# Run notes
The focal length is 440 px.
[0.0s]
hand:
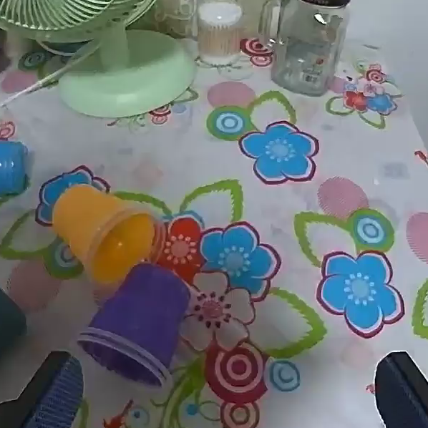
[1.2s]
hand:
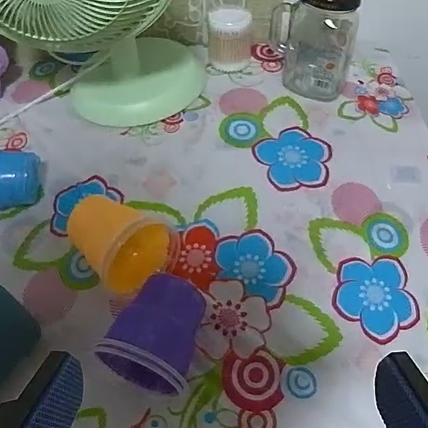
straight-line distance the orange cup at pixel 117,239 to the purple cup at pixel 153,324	71 millimetres
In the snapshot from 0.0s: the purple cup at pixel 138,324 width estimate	61 millimetres
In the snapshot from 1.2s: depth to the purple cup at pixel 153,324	293 millimetres
